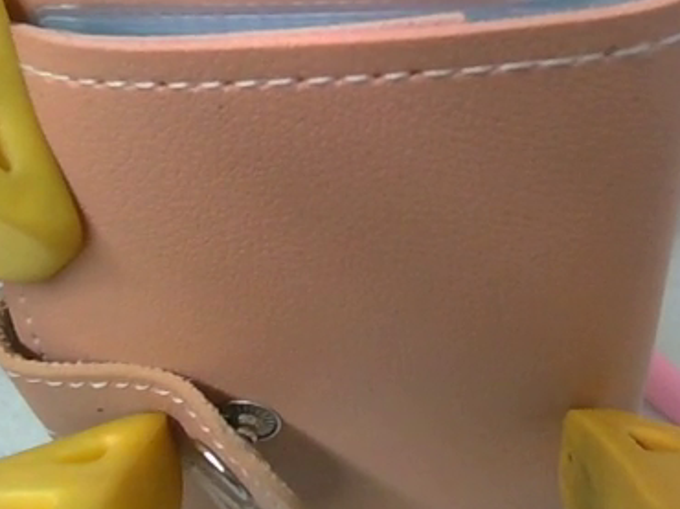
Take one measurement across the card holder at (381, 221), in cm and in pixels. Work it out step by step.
Real span ~ 6.8 cm
Edge pixels: (72, 263), (668, 263)
Span in the image = 668 - 72 = 596 px
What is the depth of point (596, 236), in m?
0.076
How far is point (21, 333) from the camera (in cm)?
8.9
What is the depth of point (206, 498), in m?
0.095
